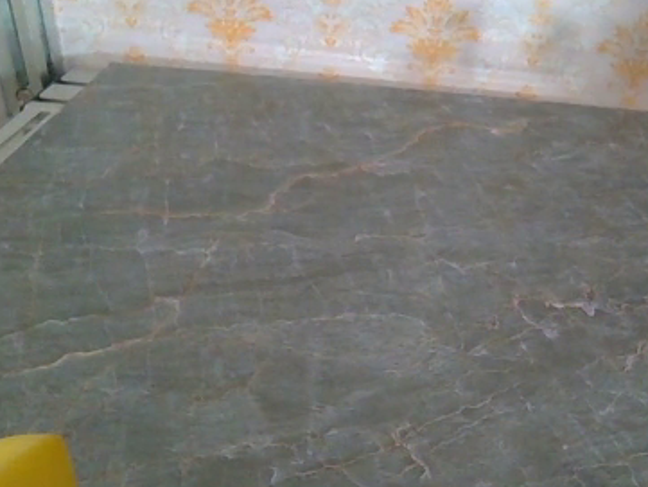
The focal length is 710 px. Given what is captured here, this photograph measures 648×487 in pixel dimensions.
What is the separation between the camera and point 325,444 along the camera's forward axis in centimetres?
24.1

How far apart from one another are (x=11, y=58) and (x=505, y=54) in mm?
343

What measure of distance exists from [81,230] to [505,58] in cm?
29.6

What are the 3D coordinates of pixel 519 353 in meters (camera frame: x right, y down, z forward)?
(0.077, 0.043, 0.274)

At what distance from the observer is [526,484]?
227 millimetres

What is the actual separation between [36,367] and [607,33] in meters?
0.391

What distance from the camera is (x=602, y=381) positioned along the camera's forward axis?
262 millimetres

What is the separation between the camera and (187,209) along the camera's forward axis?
0.355m

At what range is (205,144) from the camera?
0.410 m

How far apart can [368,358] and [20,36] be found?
374mm

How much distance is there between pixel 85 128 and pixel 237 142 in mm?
90

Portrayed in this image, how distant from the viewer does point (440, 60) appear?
1.580 feet

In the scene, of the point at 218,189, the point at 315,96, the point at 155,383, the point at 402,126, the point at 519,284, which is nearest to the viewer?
the point at 155,383

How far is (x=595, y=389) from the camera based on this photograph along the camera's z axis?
0.850 feet

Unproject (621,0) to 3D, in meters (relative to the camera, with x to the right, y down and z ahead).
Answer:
(0.195, -0.159, 0.436)

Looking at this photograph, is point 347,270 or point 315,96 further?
point 315,96

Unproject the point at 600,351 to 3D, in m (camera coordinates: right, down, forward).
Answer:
(0.111, 0.043, 0.275)

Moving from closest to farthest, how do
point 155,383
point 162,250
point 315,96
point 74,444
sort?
1. point 74,444
2. point 155,383
3. point 162,250
4. point 315,96

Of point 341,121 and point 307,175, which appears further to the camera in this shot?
point 341,121

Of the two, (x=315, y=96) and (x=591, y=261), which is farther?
(x=315, y=96)

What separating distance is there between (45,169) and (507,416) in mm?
269

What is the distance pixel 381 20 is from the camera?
47.5 cm

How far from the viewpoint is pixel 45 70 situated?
525 mm
